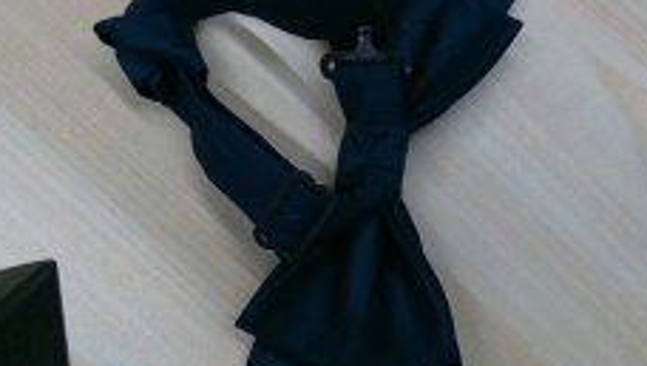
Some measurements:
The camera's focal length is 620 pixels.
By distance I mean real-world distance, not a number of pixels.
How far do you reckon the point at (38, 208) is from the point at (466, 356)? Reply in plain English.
A string stretched from the point at (38, 208) to the point at (466, 356) would measure 12.2 cm.

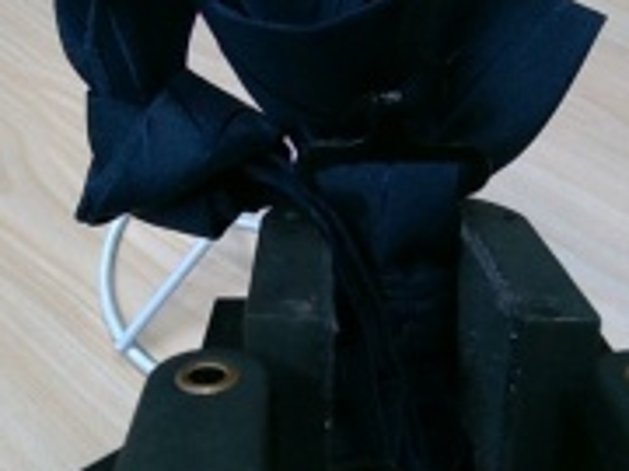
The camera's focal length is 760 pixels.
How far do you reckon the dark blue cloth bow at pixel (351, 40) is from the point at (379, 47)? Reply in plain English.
A string stretched from the dark blue cloth bow at pixel (351, 40) to the point at (379, 47) would measure 0.3 cm.

